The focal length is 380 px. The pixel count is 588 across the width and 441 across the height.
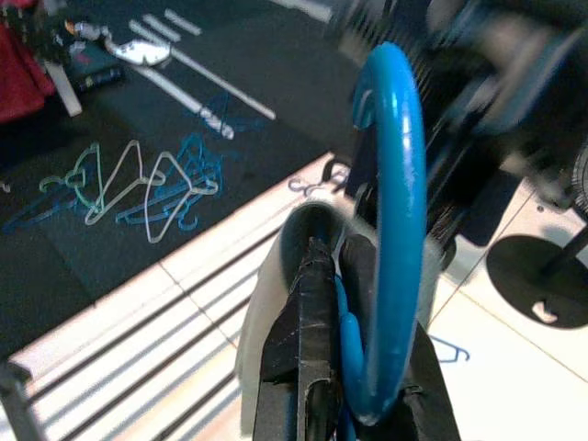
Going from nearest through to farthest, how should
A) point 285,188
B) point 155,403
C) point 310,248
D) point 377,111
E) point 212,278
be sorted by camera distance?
1. point 377,111
2. point 310,248
3. point 155,403
4. point 212,278
5. point 285,188

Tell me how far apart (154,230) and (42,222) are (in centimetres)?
31.2

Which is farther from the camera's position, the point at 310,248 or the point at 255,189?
the point at 255,189

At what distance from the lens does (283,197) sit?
48.22 inches

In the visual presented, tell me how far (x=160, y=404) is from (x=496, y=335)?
0.878 meters

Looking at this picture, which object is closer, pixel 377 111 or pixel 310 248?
pixel 377 111

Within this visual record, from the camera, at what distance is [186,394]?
2.697ft

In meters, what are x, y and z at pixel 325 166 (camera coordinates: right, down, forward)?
(0.101, -0.194, 1.336)

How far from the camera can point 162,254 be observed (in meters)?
1.025

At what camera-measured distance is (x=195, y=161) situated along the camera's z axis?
1267 mm

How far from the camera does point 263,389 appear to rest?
0.062 m

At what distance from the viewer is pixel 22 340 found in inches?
33.29

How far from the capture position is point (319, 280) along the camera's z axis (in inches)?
3.04

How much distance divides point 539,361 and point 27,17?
5.256ft

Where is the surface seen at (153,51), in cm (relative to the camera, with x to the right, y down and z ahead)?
(-64.1, -75.5, 165.3)

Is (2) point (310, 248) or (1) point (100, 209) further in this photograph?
(1) point (100, 209)

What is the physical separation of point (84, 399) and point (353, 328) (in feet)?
3.050

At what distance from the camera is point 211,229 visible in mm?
1107

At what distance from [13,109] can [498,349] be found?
1511 mm

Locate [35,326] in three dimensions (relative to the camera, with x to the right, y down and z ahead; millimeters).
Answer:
(-613, 247, 868)

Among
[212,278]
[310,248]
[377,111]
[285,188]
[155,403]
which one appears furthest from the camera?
[285,188]

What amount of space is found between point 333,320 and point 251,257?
1008 millimetres

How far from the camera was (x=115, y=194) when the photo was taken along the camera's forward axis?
44.87 inches
